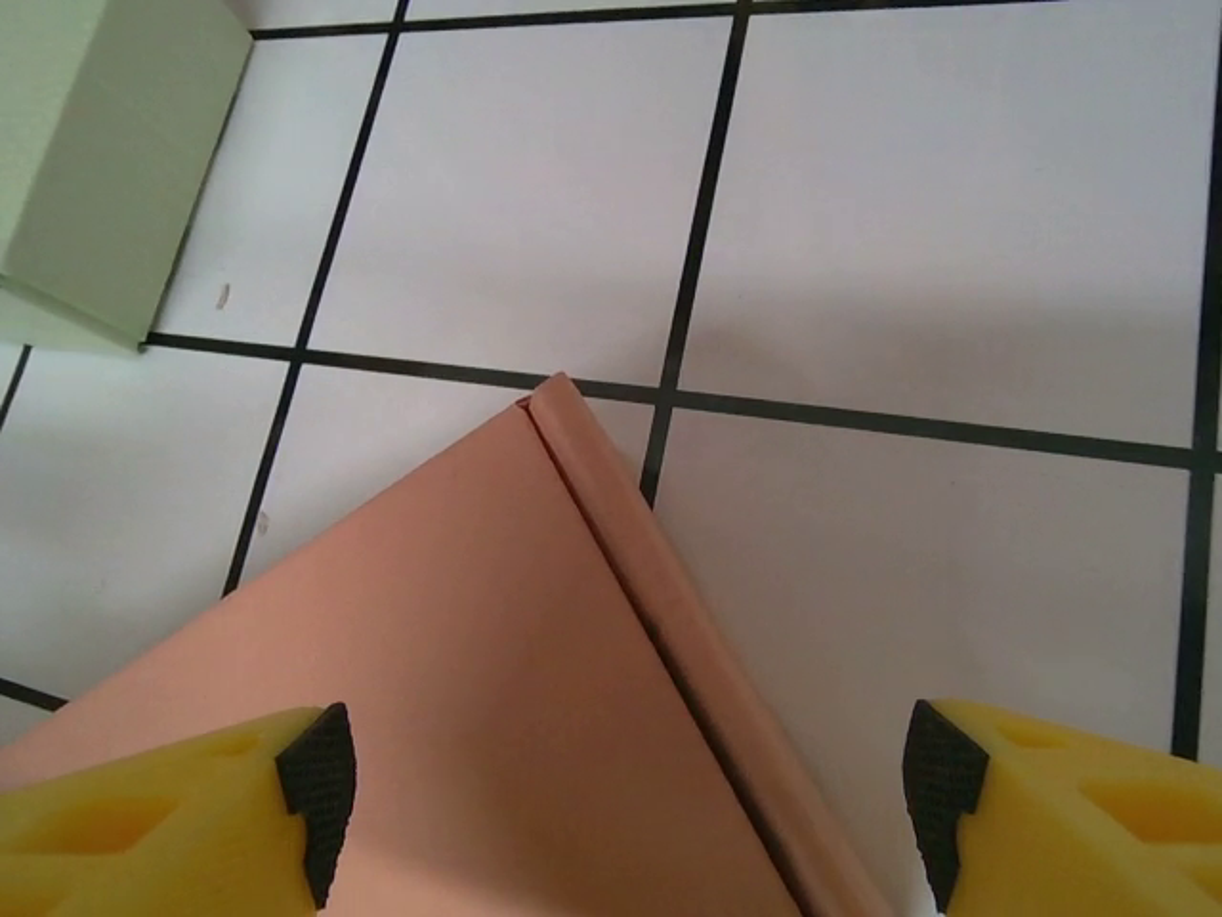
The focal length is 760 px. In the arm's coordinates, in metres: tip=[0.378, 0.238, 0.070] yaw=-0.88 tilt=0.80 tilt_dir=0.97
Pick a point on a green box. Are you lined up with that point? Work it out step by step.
Green box: at (117, 86)
Spot straight below the gripper: (668, 735)
Gap right in the image ≈ -0.136 m
Gap up in the image ≈ 0.157 m
Image right, in the arm's axes = (cos(yaw), sin(yaw)) = (cos(-0.88), sin(-0.88)) = (0.637, -0.771)
Image up, in the arm's axes = (-sin(yaw), cos(yaw)) = (0.771, 0.637)
Move = gap right × image right + gap up × image up = -0.136 × (0.637, -0.771) + 0.157 × (0.771, 0.637) = (0.034, 0.205) m
Target = tip + move = (0.378, 0.238) + (0.034, 0.205) = (0.412, 0.443) m
Distance to move = √(0.034² + 0.205²) = 0.208 m
Lined up (within 0.02 m)? 0.208 ≥ 0.02, so no
